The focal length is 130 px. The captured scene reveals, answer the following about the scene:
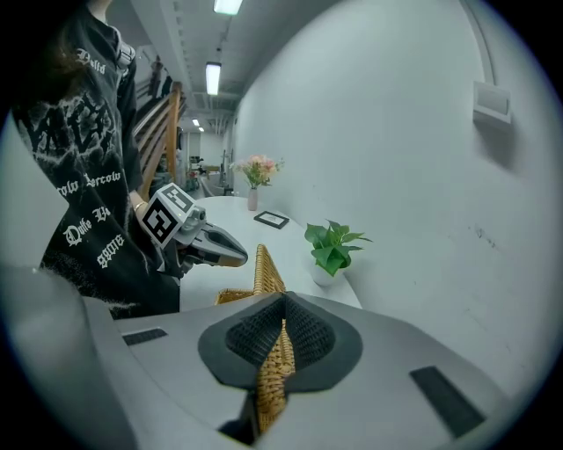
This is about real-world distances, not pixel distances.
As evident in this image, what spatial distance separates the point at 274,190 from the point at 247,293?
0.83 meters

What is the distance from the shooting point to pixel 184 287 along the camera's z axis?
293 millimetres

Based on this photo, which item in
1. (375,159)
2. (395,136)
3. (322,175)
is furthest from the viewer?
(322,175)

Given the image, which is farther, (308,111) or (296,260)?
(308,111)

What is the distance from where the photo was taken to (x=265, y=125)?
1054 millimetres

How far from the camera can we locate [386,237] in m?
0.33

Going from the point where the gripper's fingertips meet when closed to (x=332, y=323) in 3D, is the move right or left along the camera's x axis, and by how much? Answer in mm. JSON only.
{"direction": "right", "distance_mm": 33}

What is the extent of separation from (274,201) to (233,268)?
663mm

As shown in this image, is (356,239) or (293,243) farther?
(293,243)

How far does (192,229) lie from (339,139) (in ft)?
1.80

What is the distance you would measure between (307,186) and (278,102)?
80.2cm

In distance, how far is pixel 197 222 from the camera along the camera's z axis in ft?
0.78

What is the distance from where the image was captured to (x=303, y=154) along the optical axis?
0.63m

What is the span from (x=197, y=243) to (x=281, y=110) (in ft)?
3.40

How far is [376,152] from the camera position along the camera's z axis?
1.057ft

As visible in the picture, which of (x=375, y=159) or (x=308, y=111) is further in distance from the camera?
(x=308, y=111)

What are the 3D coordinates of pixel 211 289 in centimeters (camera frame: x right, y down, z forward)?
(-19.6, 17.0, 31.2)

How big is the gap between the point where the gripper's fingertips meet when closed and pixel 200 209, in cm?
23.3

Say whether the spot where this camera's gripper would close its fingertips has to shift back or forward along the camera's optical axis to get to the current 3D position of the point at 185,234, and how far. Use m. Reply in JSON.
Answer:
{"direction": "forward", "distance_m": 0.098}

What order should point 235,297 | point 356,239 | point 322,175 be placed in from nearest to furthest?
1. point 235,297
2. point 356,239
3. point 322,175

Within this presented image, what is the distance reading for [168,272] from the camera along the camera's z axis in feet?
0.73

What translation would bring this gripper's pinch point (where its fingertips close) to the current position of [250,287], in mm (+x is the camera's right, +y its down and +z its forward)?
(-88, 118, 238)

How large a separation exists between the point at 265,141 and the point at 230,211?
30.14 inches

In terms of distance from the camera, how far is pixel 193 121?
347.9cm

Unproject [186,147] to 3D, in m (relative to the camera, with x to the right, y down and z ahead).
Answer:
(-3.524, -2.868, 3.756)

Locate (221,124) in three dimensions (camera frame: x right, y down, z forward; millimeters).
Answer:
(-2274, -3680, 3834)

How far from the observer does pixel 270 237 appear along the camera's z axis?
57.3cm
